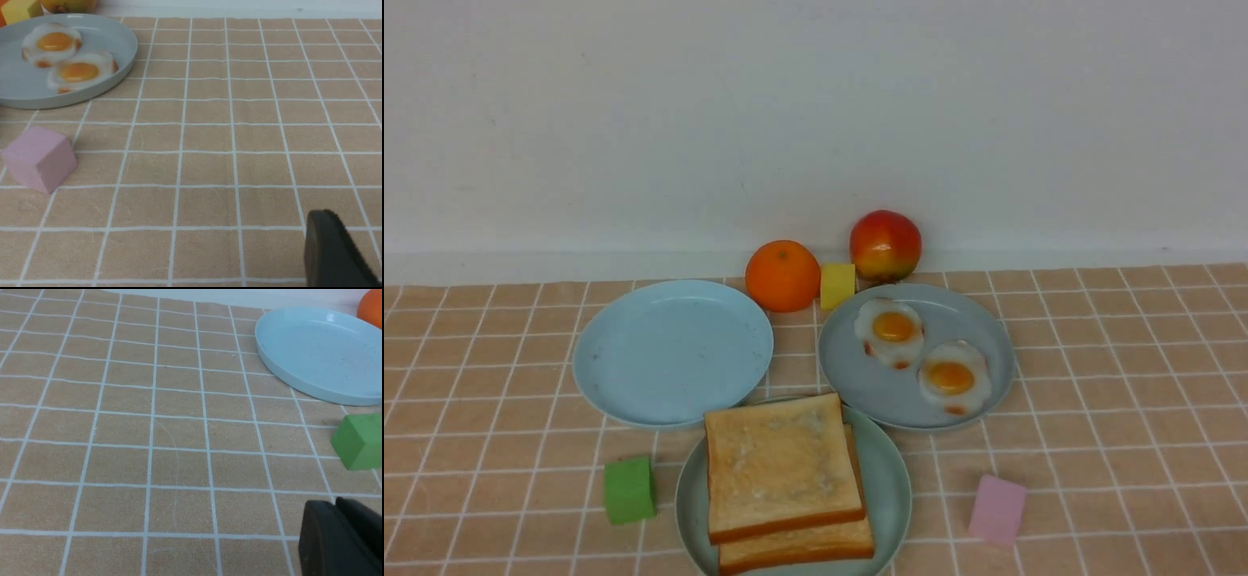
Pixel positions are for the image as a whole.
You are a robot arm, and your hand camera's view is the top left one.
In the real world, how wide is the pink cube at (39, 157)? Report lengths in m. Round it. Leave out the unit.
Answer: 0.05
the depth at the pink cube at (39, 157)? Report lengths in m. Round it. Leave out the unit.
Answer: 0.27
